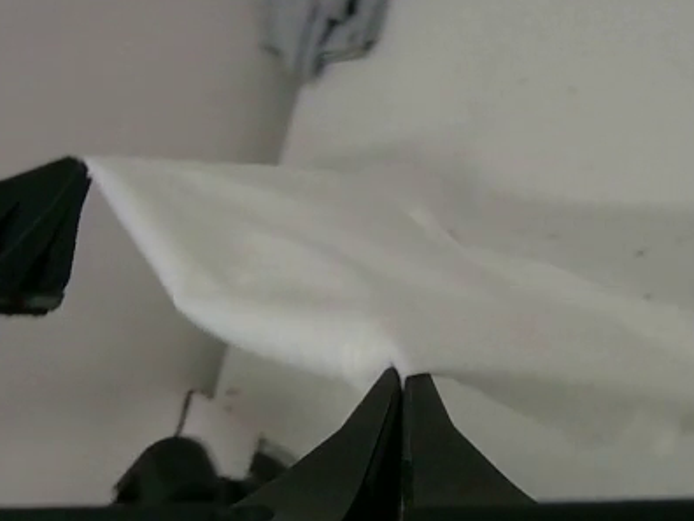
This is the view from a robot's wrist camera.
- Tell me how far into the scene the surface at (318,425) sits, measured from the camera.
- Somewhere near 61.4 centimeters.
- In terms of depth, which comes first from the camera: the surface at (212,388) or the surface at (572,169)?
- The surface at (572,169) is the nearer one.
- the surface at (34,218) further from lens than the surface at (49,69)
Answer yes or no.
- no
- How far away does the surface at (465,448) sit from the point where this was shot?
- I'd estimate 9.6 centimeters.
